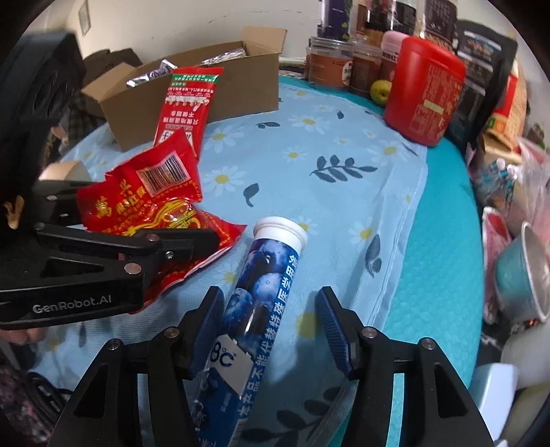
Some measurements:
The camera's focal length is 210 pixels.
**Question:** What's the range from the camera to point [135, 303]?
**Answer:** I'd say 61 millimeters.

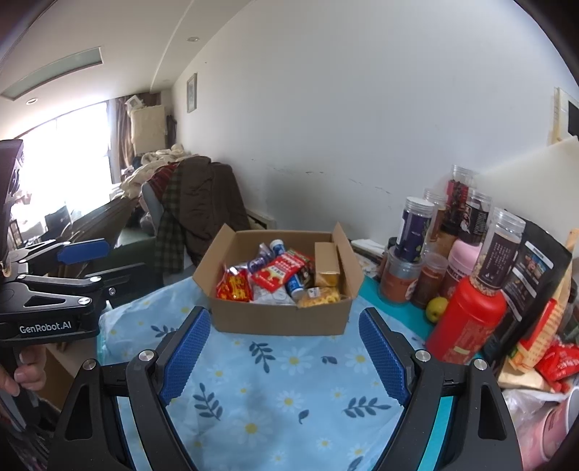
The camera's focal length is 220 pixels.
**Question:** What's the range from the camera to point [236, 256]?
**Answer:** I'd say 524 millimeters.

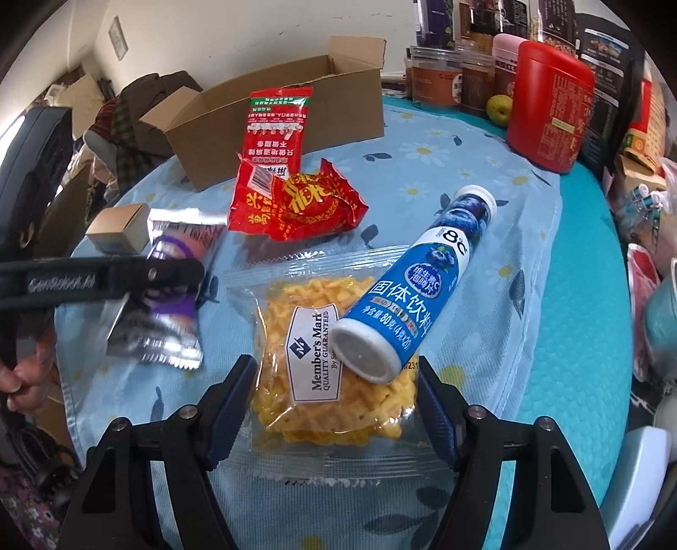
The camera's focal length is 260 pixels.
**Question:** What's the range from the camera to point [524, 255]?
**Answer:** I'd say 126 millimeters.

